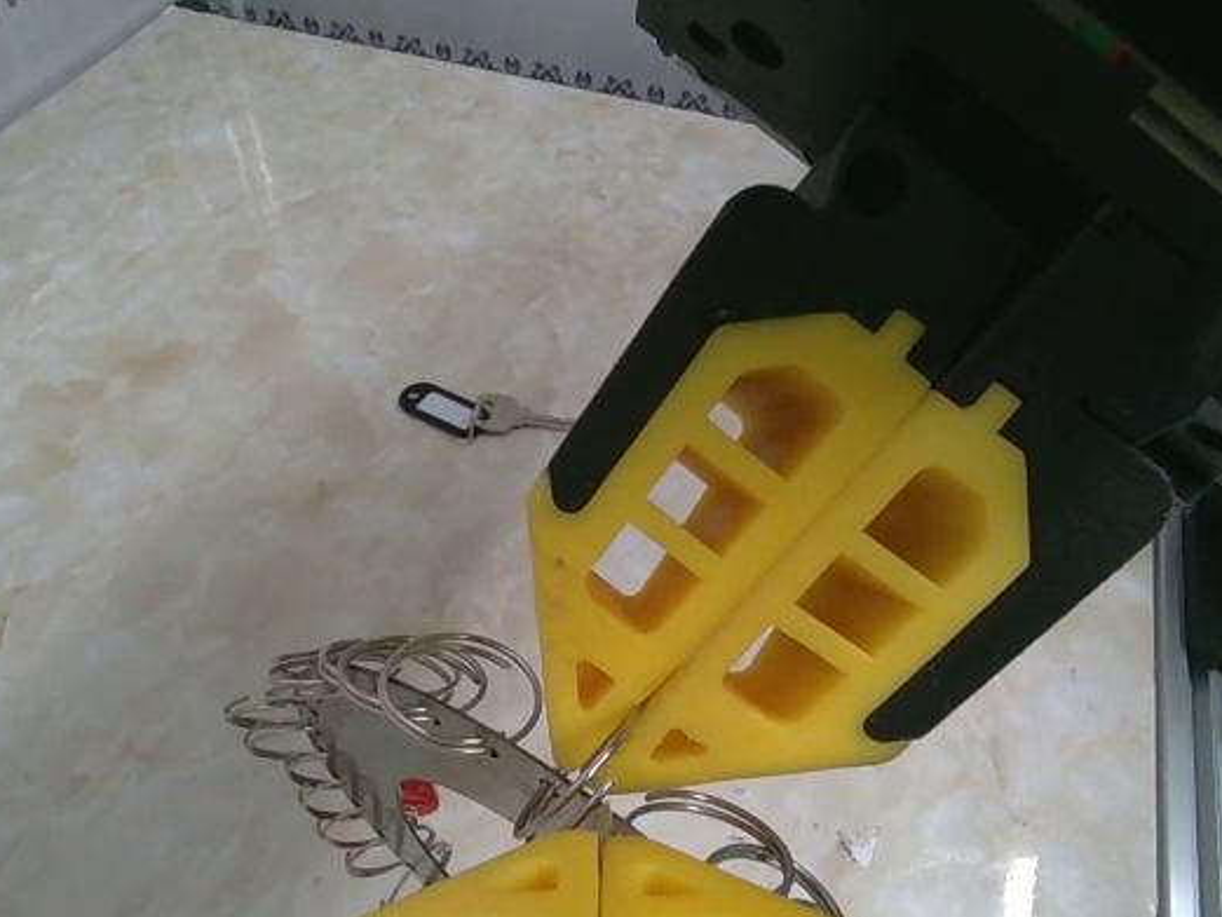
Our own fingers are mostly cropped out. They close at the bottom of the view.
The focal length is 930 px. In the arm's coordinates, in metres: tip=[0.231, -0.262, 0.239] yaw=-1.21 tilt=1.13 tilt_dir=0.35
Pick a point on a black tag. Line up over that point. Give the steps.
Black tag: at (446, 406)
Going straight down, the gripper lands: below the picture
Error right in the picture ~ -0.069 m
Error up in the picture ~ 0.301 m
Picture right, in the arm's axes = (cos(yaw), sin(yaw)) = (cos(-1.21), sin(-1.21)) = (0.353, -0.936)
Picture up, in the arm's axes = (-sin(yaw), cos(yaw)) = (0.936, 0.353)
Move = error right * picture right + error up * picture up = -0.069 * (0.353, -0.936) + 0.301 * (0.936, 0.353) = (0.257, 0.171) m
Target = tip + move = (0.231, -0.262) + (0.257, 0.171) = (0.488, -0.091) m
Length of the move = sqrt(0.257**2 + 0.171**2) = 0.309 m
Already lined up (within 0.02 m)? 0.309 >= 0.02, so no
